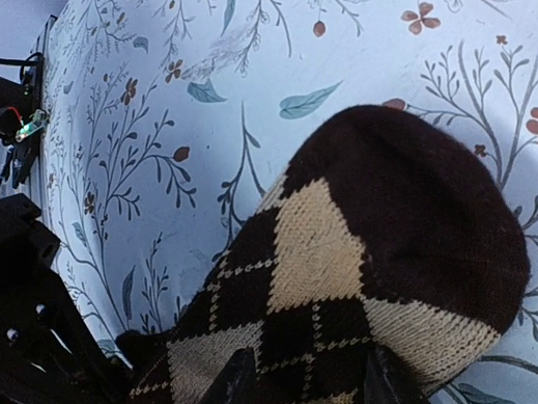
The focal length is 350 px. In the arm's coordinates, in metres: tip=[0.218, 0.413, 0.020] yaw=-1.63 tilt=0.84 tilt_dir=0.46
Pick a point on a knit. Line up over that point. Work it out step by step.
Knit: pixel (330, 285)
Where the gripper would land: (312, 362)
Gap right in the picture ≈ 0.007 m
Gap up in the picture ≈ 0.023 m
Picture right, in the arm's axes = (cos(yaw), sin(yaw)) = (cos(-1.63), sin(-1.63)) = (-0.059, -0.998)
Picture up, in the arm's axes = (-sin(yaw), cos(yaw)) = (0.998, -0.059)
Move = gap right · picture right + gap up · picture up = 0.007 · (-0.059, -0.998) + 0.023 · (0.998, -0.059) = (0.023, -0.008) m
New position = tip + move = (0.218, 0.413) + (0.023, -0.008) = (0.241, 0.405) m
Distance to move = √(0.023² + (-0.008)²) = 0.024 m
Lined up before the move (within 0.02 m)? 0.024 ≥ 0.02, so no
